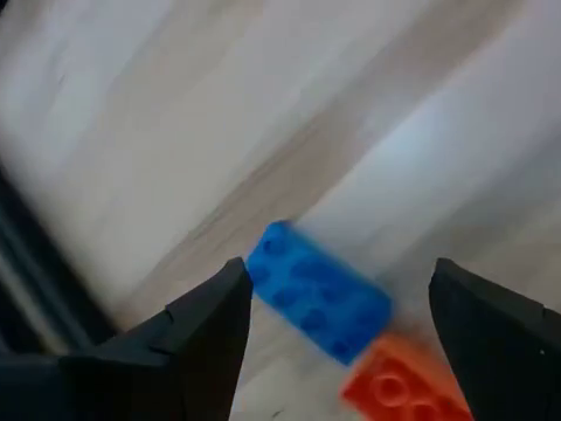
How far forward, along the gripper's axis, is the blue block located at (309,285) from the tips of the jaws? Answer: 0.038 metres.
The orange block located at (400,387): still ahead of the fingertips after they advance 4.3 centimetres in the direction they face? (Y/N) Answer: N.
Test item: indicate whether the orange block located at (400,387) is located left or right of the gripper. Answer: Right.
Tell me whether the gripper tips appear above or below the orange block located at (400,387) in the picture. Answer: Above.
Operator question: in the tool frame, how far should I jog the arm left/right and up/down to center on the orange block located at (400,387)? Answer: Right 0.028 metres / down 0.060 metres.
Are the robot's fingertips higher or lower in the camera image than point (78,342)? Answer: Higher.
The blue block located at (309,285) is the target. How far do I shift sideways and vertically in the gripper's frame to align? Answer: Left 0.008 metres / down 0.025 metres.
